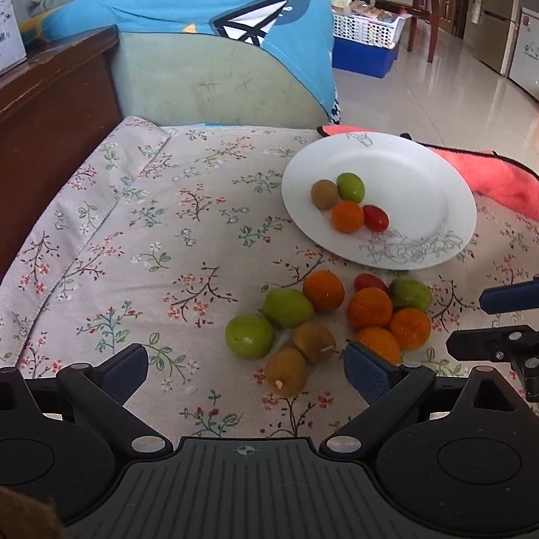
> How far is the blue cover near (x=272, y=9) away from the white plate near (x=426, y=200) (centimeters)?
Approx. 30.1 centimeters
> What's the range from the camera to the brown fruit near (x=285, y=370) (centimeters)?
Approx. 19.6 centimeters
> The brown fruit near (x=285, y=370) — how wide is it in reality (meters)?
Approx. 0.026 meters
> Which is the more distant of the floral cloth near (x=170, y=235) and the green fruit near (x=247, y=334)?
The floral cloth
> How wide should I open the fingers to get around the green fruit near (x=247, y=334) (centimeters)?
Approx. 3.3 centimeters
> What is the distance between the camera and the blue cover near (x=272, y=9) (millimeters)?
Approx. 329 millimeters
